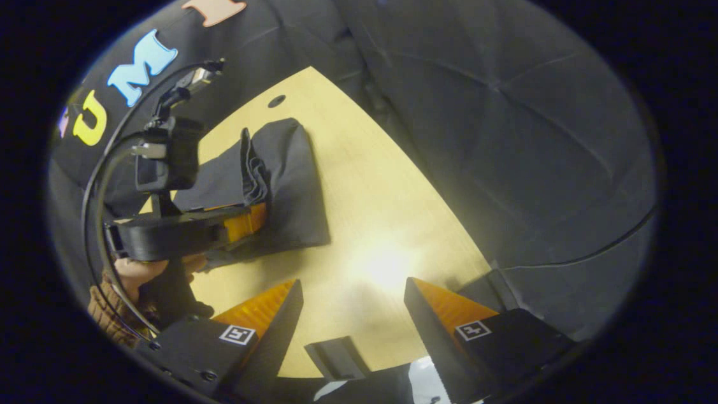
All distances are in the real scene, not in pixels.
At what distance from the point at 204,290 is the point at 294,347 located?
0.757ft

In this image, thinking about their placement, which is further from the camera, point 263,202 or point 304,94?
point 304,94

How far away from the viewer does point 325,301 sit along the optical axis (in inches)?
8.41

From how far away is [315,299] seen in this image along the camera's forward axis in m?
0.22

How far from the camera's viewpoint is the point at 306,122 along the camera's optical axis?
0.36 meters

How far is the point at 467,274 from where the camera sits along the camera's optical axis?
0.18m

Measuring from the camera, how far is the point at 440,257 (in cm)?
19.6

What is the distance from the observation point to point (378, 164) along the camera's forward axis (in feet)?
0.86

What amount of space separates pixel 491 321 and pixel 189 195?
0.55 meters

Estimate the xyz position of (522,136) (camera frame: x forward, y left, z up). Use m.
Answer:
(0.275, -0.310, 0.139)

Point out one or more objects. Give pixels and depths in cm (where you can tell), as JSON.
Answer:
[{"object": "jeans", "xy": [290, 183], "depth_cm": 28.0}, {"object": "brown sleeve", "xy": [104, 310]}]

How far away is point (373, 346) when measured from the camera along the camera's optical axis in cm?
17.6

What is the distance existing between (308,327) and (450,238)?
211 millimetres

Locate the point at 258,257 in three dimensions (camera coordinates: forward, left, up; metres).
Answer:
(0.267, 0.149, -0.095)

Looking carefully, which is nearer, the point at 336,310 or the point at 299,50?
the point at 336,310

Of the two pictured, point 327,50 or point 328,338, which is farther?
point 327,50

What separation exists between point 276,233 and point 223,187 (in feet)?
0.56

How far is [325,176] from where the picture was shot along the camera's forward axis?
0.930ft
